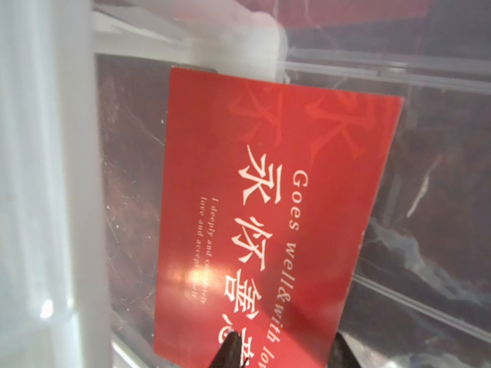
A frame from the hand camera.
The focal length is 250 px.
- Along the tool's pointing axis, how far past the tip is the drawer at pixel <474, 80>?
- About 0.014 metres.
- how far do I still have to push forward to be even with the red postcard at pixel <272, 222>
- Something like 0.015 metres.
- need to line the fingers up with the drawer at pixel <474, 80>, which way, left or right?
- The drawer at pixel <474, 80>? right.
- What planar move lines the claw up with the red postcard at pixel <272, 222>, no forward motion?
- Just 0.004 metres to the left and 0.040 metres up.
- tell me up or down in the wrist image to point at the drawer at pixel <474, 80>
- Head up to aim at the drawer at pixel <474, 80>.
